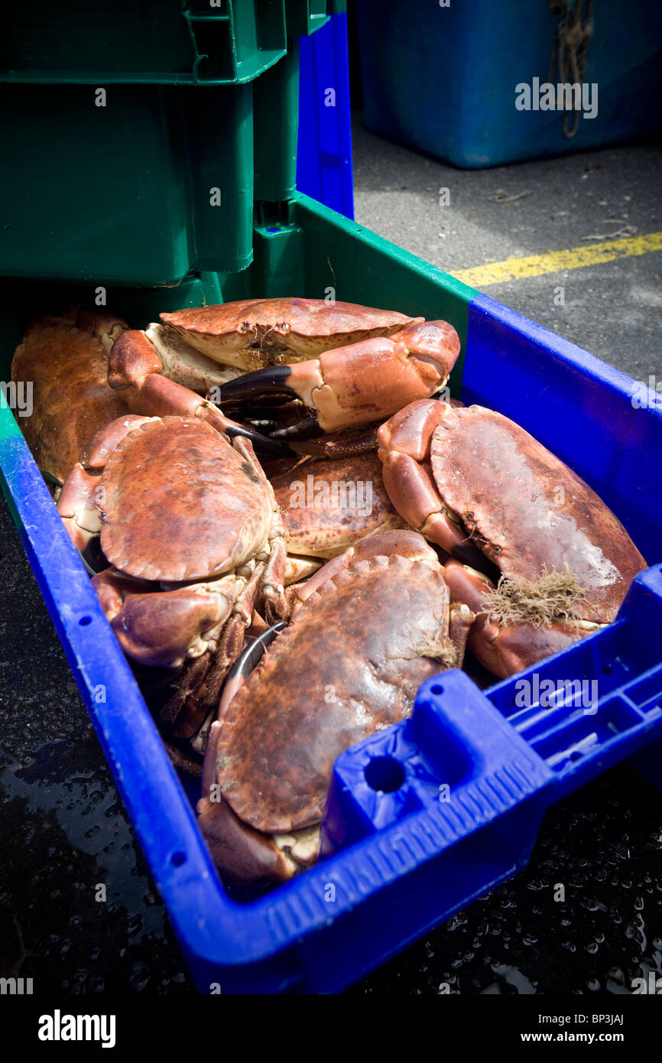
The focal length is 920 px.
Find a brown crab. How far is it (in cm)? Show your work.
Pixel: (322, 700)
Edge pixels: (217, 862), (424, 540)
Apparent span = √((424 - 217)² + (862 - 540)²) = 383 px
Real span ≈ 20.0 cm
Distance = focal length × real span / apparent span = 920 × 20.0 / 383 = 48.0 cm
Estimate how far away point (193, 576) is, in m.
0.508
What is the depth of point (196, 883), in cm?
35.7
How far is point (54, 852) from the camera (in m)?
0.555
